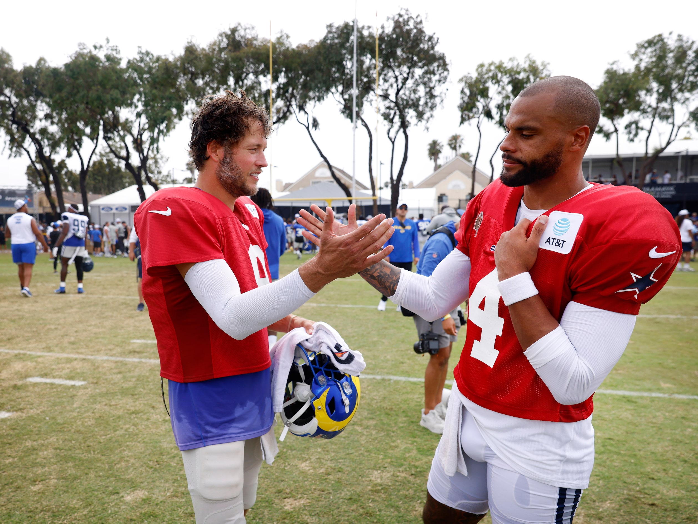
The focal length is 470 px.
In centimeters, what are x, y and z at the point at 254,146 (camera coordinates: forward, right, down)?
(191, -38, -47)

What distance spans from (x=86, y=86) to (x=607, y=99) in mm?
28664

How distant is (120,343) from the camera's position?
22.9 ft

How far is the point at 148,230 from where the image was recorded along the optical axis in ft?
5.35

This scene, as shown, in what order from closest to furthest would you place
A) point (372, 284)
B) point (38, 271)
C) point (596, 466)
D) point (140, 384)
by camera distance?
point (372, 284)
point (596, 466)
point (140, 384)
point (38, 271)

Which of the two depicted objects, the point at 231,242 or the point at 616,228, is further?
the point at 231,242

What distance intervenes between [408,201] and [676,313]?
21812 millimetres

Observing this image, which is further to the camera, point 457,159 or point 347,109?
point 457,159

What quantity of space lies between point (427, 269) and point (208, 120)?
9.31 ft

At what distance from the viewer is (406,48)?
2615 cm

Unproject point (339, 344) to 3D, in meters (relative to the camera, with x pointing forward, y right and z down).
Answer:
(2.05, -0.04, 0.35)

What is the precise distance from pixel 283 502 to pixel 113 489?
3.91 ft

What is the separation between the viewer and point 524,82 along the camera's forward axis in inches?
1047

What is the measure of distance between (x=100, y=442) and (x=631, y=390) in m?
5.30

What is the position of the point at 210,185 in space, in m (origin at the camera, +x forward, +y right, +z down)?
(1.88, -0.55, -0.30)

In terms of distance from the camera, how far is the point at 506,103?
27.4 meters

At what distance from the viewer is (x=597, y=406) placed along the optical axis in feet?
15.7

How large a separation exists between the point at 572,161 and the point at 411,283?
0.81m

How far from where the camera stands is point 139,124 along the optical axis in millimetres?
26490

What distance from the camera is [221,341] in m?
1.78

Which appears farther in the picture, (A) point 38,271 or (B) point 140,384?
(A) point 38,271

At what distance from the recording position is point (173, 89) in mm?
26460

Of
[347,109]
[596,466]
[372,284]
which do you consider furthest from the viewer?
[347,109]
